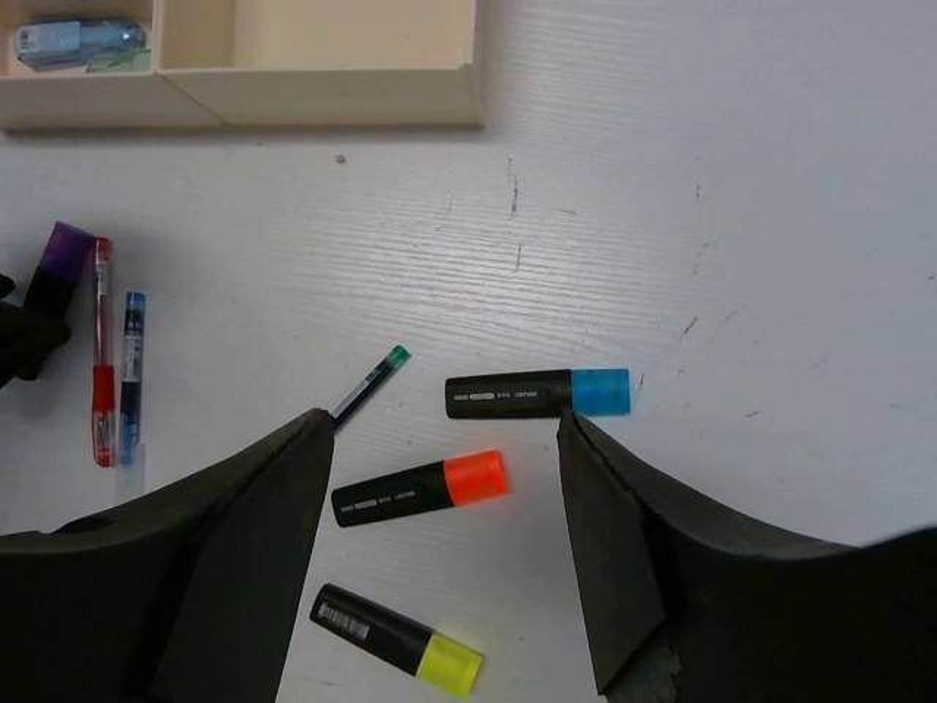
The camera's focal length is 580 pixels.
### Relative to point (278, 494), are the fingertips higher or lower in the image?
Higher.

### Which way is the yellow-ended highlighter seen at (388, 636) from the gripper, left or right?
Left.

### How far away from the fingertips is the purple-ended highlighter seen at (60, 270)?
Approximately 343 mm.

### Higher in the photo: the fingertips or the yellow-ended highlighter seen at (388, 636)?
The fingertips.

